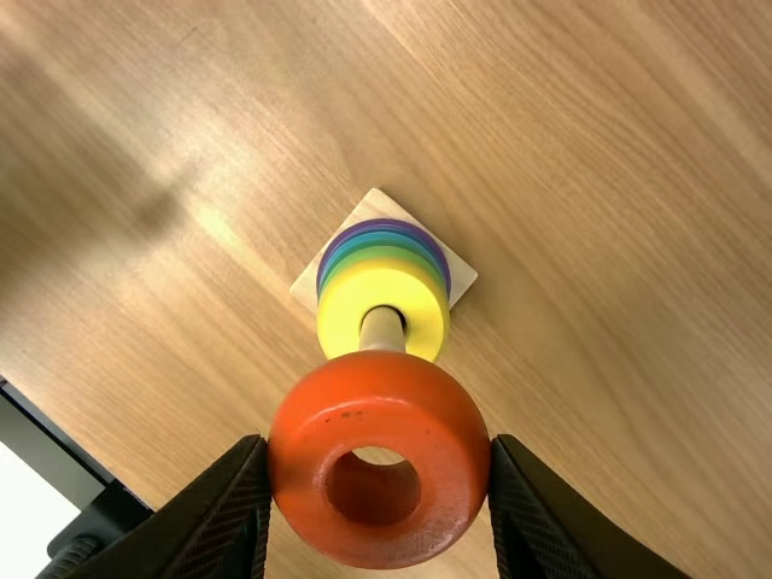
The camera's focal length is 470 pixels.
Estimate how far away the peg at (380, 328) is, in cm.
15.0
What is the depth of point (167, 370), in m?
0.315
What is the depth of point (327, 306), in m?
0.169
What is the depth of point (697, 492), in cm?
33.0
